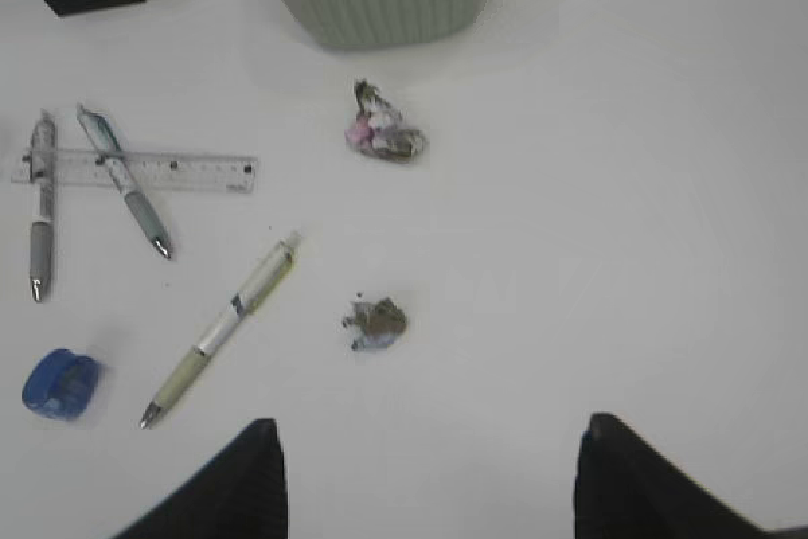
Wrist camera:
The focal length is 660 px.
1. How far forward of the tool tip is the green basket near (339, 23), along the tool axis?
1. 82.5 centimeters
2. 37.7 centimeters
2
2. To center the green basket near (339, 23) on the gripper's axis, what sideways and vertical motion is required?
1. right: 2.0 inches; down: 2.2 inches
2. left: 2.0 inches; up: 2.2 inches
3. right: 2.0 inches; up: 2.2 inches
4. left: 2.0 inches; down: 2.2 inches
2
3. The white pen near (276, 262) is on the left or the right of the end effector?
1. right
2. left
2
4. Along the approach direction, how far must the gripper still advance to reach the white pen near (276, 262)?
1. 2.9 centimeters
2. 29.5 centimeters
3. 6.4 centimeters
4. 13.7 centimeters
2
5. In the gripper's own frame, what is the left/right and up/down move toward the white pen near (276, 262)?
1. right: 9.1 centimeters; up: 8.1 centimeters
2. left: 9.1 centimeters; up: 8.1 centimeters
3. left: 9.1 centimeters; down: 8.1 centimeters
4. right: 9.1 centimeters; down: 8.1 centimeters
3
